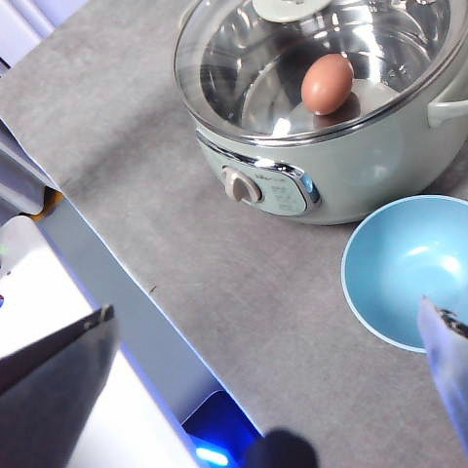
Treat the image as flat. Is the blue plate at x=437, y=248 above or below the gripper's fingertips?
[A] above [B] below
A
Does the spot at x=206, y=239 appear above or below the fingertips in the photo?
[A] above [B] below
A
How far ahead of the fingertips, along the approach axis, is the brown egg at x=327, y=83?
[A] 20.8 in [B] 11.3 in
B
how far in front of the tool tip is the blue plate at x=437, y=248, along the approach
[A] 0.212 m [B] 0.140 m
A
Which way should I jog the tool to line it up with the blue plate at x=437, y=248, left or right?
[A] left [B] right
B
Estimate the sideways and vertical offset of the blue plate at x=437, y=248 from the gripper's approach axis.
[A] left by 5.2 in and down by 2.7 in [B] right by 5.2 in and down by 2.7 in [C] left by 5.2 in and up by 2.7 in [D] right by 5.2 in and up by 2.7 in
B
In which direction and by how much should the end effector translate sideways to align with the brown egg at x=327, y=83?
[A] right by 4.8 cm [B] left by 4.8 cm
A
